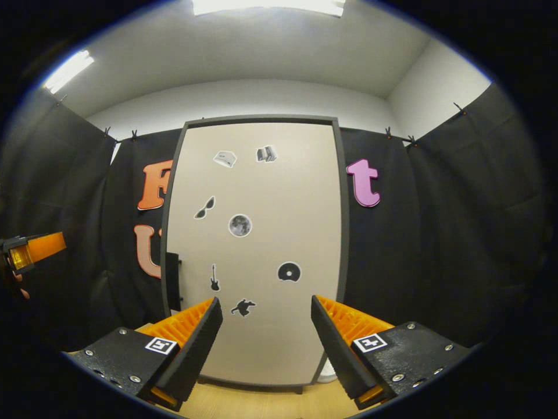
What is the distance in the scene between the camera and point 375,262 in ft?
3.061

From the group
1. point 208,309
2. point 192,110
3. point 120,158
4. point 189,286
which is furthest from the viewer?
point 192,110

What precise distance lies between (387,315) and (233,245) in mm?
986

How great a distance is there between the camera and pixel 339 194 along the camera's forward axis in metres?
0.386

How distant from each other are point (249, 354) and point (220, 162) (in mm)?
537

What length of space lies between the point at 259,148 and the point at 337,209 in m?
0.233

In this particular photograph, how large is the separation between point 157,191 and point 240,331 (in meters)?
0.824

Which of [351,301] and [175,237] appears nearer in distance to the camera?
[175,237]

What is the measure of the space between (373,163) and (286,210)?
3.036ft

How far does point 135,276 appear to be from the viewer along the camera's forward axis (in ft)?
2.149

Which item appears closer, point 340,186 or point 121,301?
point 340,186

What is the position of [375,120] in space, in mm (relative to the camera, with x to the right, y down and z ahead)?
(1112, -1137, 1685)

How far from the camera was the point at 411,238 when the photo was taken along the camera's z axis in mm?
779

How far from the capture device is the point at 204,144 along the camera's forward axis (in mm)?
414

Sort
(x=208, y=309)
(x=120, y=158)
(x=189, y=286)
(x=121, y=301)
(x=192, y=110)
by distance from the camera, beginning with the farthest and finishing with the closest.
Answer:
1. (x=192, y=110)
2. (x=120, y=158)
3. (x=121, y=301)
4. (x=189, y=286)
5. (x=208, y=309)

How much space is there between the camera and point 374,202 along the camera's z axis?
3.206 ft

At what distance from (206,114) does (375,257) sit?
197.6 centimetres

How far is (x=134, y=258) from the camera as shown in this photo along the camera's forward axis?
0.695 meters

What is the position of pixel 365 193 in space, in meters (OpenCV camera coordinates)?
(0.502, -0.106, 0.987)

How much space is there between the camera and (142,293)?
2.074 ft

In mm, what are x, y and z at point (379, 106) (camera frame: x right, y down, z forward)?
(1289, -1465, 1745)

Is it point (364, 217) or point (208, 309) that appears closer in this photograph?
point (208, 309)

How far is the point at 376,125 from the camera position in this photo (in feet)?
5.474
